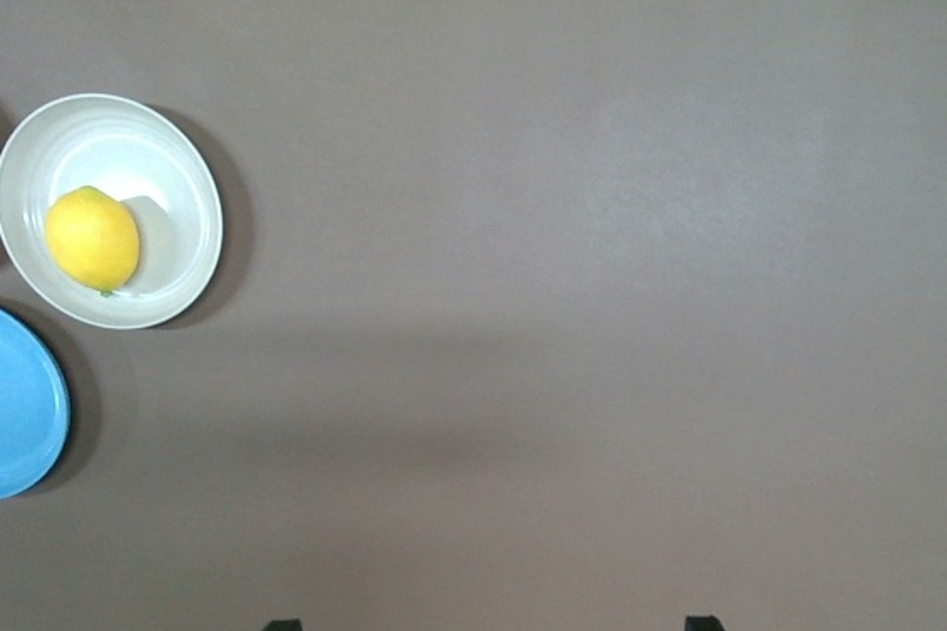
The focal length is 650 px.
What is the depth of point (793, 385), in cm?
59.0
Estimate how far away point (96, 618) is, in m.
0.665
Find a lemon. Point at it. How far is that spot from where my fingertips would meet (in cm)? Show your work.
Where the fingertips would meet: pixel (496, 626), depth ≈ 16.4 cm
Lemon: pixel (91, 240), depth ≈ 53.3 cm
Ahead = object depth − fingertip depth = 53.3 − 16.4 = 36.9 cm
Right of the fingertips ≈ -36.2 cm
Down from the fingertips ≈ -18.5 cm
Distance = √(ahead² + right² + down²) = √(36.9² + (-36.2)² + (-18.5)²) = 54.9 cm
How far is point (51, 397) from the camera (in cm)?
59.9
